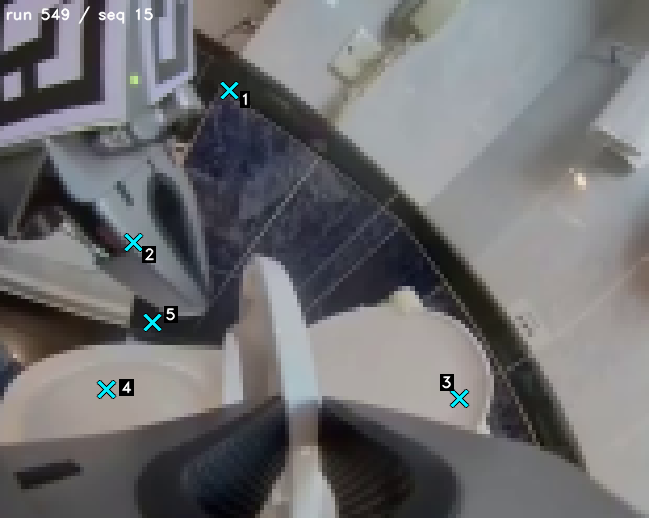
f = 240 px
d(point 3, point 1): 603 mm.
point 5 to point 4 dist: 405 mm.
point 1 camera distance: 351 mm.
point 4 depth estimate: 346 mm.
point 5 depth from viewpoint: 717 mm.
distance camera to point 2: 97 mm.
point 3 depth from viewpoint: 289 mm.
